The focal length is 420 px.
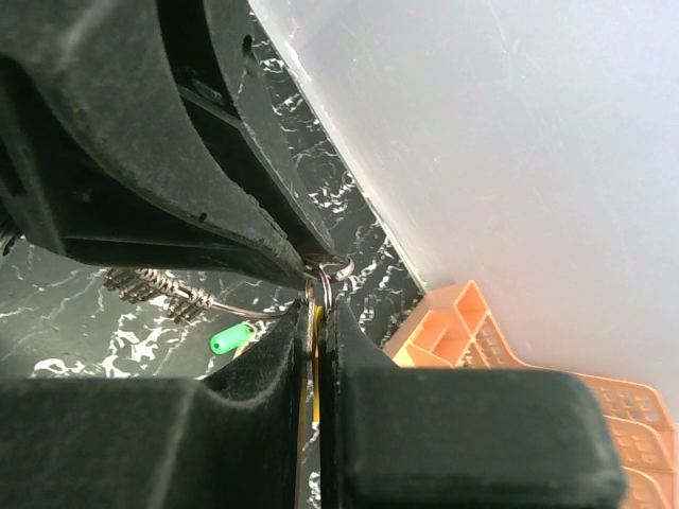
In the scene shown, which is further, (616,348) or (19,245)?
(616,348)

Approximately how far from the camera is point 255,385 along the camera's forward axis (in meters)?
0.07

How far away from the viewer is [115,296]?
0.40 meters

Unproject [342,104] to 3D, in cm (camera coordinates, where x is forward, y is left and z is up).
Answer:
(67.7, -0.3, 25.0)

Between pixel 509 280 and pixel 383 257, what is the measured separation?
211mm

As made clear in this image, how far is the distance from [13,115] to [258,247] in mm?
68

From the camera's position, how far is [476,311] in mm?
707

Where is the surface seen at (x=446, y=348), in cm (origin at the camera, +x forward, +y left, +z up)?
(64.3, -16.3, -13.9)

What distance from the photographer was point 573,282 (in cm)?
63.1

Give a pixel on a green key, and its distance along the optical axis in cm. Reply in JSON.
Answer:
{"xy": [230, 337], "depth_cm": 46.9}

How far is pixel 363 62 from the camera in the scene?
0.63 metres

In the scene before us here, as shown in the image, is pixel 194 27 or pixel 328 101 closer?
pixel 194 27

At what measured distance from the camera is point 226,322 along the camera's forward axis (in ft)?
1.56

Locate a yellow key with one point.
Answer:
(315,355)

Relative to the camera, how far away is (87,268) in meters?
0.39

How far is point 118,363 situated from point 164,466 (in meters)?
0.42

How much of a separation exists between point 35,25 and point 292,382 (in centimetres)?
6.8

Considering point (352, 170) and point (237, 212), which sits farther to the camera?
point (352, 170)

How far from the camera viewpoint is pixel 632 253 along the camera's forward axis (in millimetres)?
567
